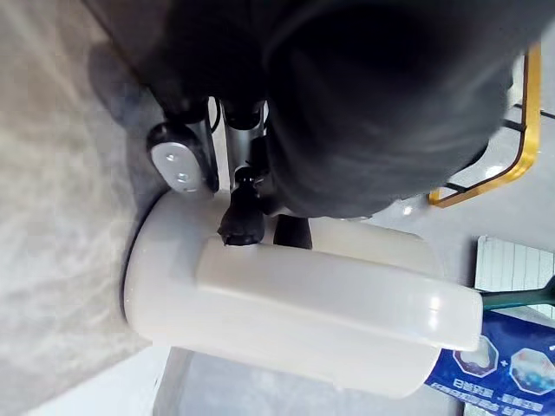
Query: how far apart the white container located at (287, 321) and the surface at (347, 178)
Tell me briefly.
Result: 6.4cm
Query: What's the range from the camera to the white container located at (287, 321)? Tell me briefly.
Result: 10.0cm or so.
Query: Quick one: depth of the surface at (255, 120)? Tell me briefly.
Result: It's about 10.0cm away.
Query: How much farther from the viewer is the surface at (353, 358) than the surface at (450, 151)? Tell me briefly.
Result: 4.7cm, approximately.
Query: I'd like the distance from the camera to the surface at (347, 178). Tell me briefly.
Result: The depth is 6.2cm.
